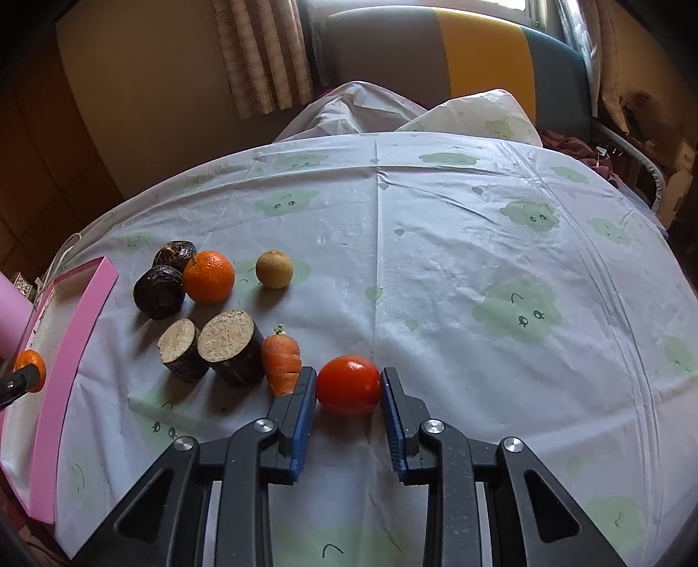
(1) Please tell me the depth of the tablecloth located at [523, 196] as seen from the camera.
Solution: roughly 209 mm
(2) Which is nearest the camera out of the tomato located at [349, 384] and the spot at [401, 215]?
Solution: the tomato located at [349, 384]
(3) Which one is closer to the lens, the carrot located at [282, 360] or the worktop located at [480, 262], in this image?
Solution: the carrot
(4) What depth does the camera see the small tan fruit located at [274, 269] at?
Solution: roughly 166 mm
(5) Measure the straight-line distance from the worktop located at [480, 262] to the tablecloth located at [523, 196].
Solution: roughly 122 mm
(6) Distance of the carrot located at [282, 360] relative to the small tan fruit located at [274, 269]?
Solution: roughly 66 mm
(7) Find how much deeper the spot at [249, 138] is than the spot at [330, 213] in this image.
Solution: roughly 793 mm
(8) What is the true 3D distance from the tomato located at [349, 384] to the spot at [248, 91]?
Solution: roughly 1099 mm
